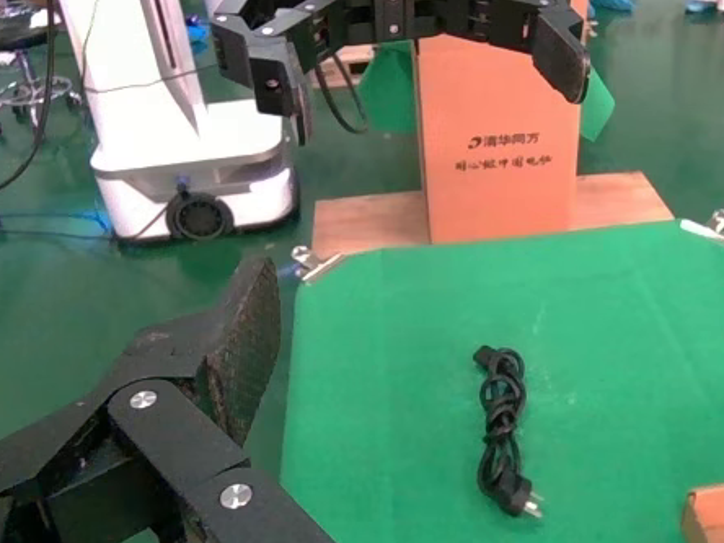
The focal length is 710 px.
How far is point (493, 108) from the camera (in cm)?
194.8
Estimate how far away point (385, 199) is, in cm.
246.6
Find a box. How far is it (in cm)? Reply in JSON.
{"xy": [501, 124], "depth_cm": 198.5}
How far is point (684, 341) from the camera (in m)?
0.84
